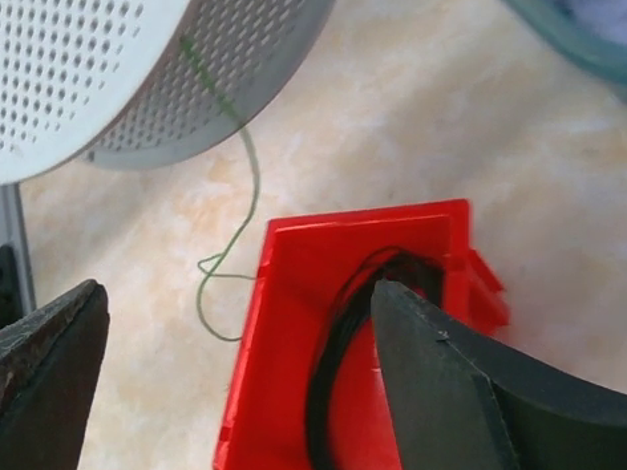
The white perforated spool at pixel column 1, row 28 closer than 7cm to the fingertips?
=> Nope
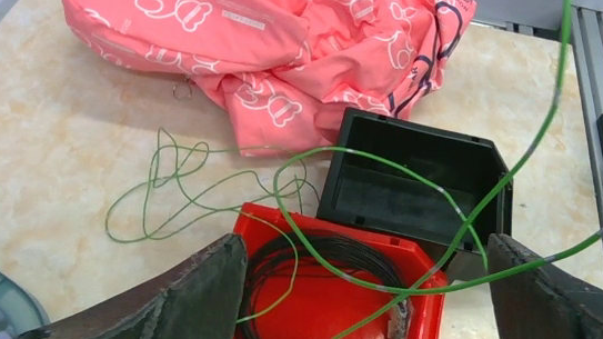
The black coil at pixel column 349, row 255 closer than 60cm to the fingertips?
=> Yep
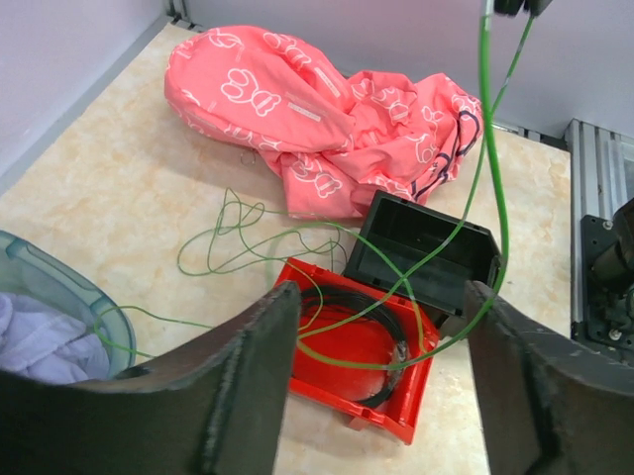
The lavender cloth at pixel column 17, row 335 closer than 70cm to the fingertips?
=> Yep
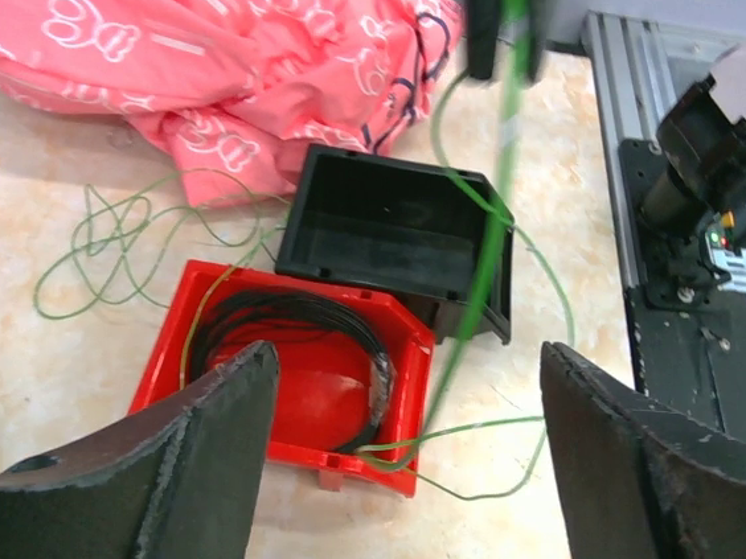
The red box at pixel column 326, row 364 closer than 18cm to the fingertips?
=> Nope
